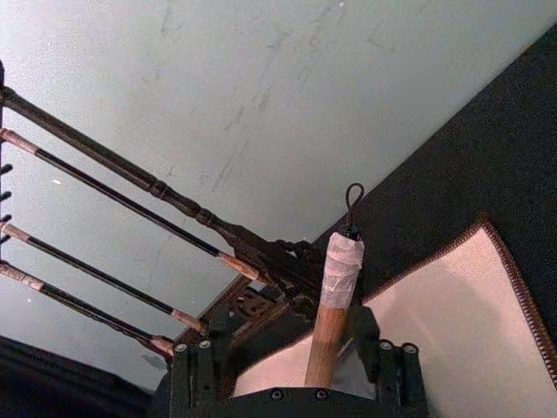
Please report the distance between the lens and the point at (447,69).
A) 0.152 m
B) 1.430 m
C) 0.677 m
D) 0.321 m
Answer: D)
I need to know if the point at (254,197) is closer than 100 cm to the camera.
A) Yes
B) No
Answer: A)
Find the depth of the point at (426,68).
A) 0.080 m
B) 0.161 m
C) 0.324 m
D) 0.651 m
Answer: C)
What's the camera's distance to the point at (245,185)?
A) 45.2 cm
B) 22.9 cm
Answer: A)
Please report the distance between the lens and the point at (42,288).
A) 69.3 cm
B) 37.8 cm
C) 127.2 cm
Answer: B)
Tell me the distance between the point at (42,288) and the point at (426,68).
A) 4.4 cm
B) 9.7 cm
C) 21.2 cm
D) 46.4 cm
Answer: D)
